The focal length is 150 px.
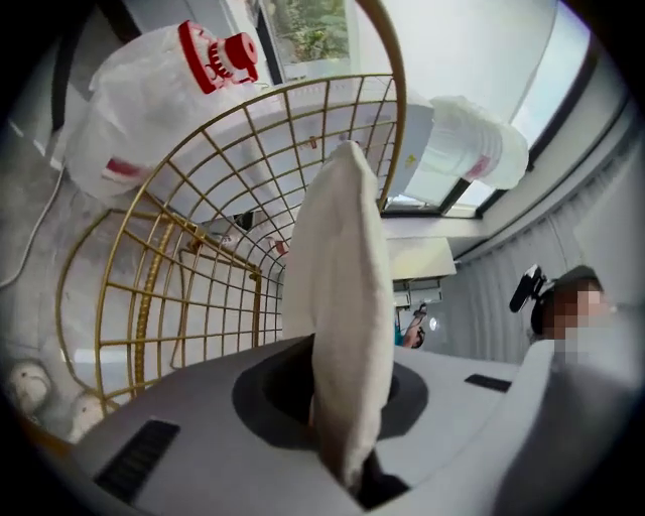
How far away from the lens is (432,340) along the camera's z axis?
82.26 inches

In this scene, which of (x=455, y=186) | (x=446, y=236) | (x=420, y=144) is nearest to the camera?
(x=420, y=144)

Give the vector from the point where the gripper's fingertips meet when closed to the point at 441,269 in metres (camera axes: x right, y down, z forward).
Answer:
(1.196, 0.055, 1.191)

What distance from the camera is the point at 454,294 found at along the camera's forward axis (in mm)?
2233

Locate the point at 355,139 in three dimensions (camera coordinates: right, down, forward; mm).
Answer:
(71, -259, 277)

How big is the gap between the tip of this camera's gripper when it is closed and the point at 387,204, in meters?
1.696

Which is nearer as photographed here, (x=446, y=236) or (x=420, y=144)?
(x=420, y=144)

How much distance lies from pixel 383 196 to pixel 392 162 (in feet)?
0.293

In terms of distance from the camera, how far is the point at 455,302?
2177 mm

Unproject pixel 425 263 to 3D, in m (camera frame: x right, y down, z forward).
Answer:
(1.027, 0.047, 1.342)

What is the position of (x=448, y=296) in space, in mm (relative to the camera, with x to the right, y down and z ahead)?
(2297, 692, 2252)

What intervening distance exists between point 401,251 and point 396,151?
4.456ft

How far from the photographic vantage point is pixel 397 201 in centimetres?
154.4

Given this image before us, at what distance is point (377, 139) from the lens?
10.54 inches

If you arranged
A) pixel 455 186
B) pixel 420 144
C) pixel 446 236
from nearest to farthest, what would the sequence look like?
pixel 420 144, pixel 455 186, pixel 446 236

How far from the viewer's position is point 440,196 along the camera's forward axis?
51.68 inches

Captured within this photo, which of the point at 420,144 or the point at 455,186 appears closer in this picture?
the point at 420,144

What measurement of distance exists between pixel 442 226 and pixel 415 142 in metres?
1.665

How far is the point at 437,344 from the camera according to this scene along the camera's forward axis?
2.047m

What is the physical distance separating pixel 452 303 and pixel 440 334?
0.579m

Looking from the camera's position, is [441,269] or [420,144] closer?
[420,144]

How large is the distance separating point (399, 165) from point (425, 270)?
1327 millimetres

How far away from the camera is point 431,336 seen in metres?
2.115

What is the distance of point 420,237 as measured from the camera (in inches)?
56.65

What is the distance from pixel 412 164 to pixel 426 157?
1073mm
